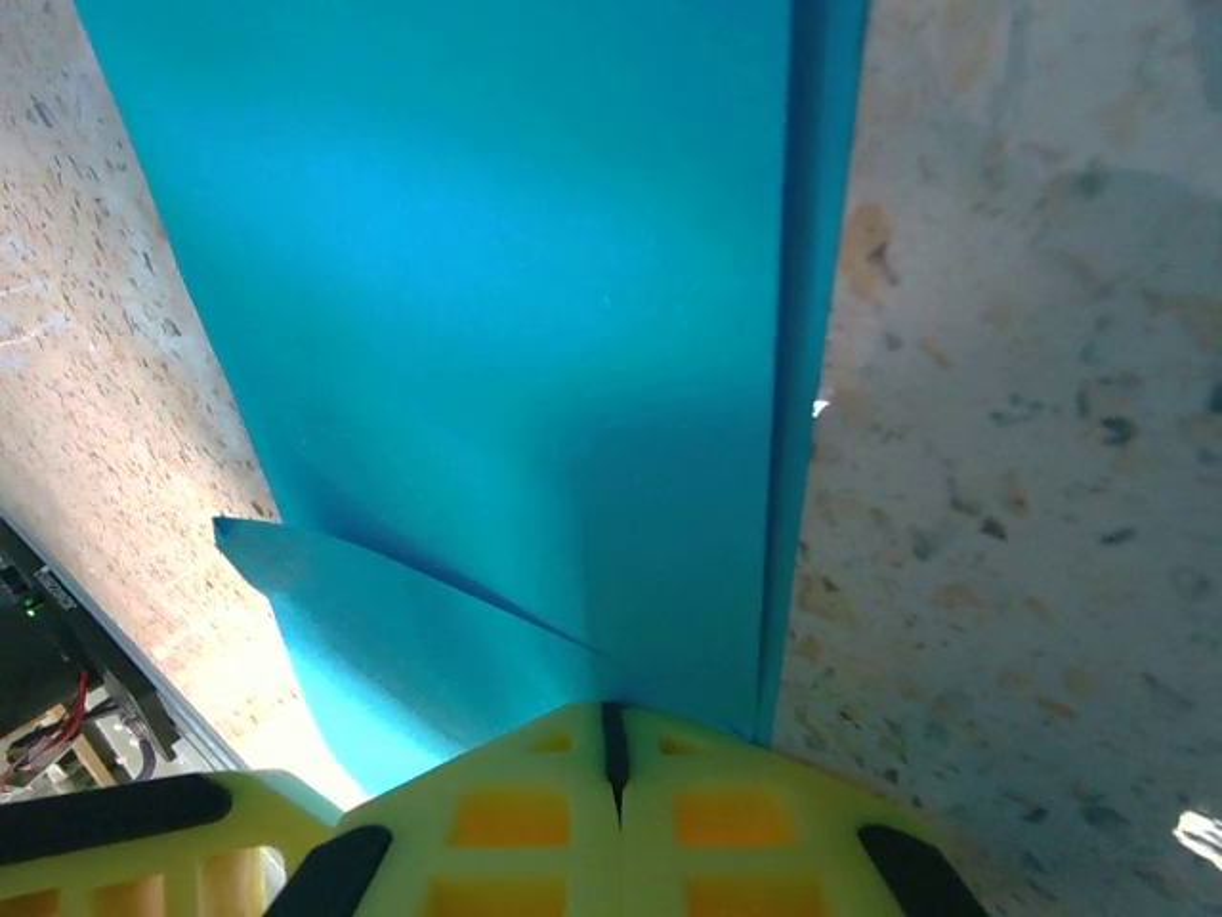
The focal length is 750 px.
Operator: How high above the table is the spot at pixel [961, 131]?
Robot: 0.0 in.
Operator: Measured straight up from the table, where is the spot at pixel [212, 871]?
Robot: 1.6 in.
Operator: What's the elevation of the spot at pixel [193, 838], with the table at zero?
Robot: 1.6 in.
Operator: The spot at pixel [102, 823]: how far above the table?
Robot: 1.8 in.
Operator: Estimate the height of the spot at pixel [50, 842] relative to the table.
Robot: 2.0 in.
